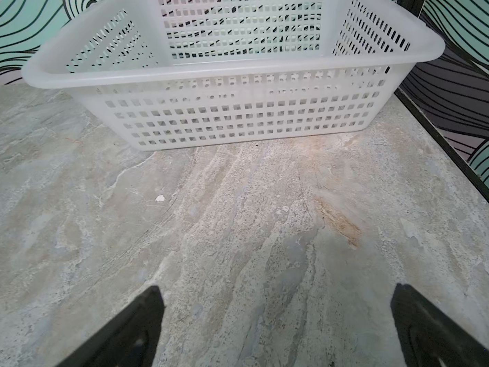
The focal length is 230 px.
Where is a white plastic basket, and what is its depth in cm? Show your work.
Location: (234, 69)
Opposite edges: (22, 76), (444, 51)
Apparent size = √((444 - 22)² + (76 - 51)²) = 423 px
Actual size ≈ 32.8 cm
Depth = focal length · actual size / apparent size = 230 · 32.8 / 423 = 17.8 cm
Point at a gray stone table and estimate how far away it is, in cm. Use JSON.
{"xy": [26, 176], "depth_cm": 23.8}
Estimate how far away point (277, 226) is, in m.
0.21
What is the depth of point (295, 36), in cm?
38.9
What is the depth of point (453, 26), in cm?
31.8
